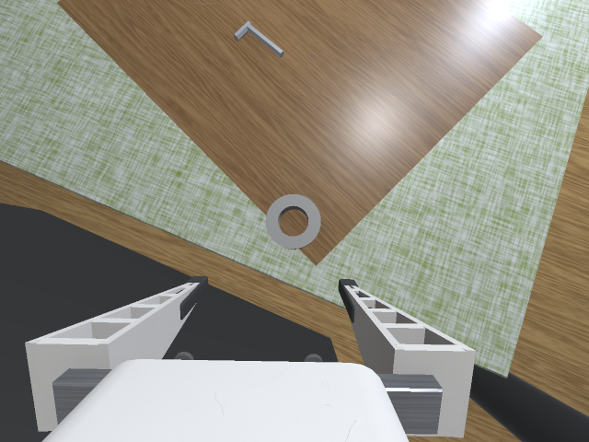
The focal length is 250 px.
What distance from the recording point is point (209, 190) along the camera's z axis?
0.290 meters

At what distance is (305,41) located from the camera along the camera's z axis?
31.0 centimetres

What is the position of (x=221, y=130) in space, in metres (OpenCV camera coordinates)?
(-0.088, -0.109, 0.298)

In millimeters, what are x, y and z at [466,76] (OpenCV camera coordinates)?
(204, -171, 295)

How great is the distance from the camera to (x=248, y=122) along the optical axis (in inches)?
11.72

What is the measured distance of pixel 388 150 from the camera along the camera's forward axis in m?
0.286

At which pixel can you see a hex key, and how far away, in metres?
[259, 36], 0.306 metres

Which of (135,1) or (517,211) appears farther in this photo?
(135,1)

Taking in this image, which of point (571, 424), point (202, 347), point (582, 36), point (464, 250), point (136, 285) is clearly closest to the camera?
point (464, 250)

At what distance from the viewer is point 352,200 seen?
0.915ft

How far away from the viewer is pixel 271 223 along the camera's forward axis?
0.259 m

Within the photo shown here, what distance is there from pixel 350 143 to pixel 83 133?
32.7cm

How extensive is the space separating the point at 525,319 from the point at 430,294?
1.265m

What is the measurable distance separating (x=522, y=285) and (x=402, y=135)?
204 millimetres

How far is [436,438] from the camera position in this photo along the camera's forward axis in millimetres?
1047

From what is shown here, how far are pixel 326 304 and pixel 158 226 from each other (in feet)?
3.231

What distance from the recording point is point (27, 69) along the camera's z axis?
32.4 centimetres
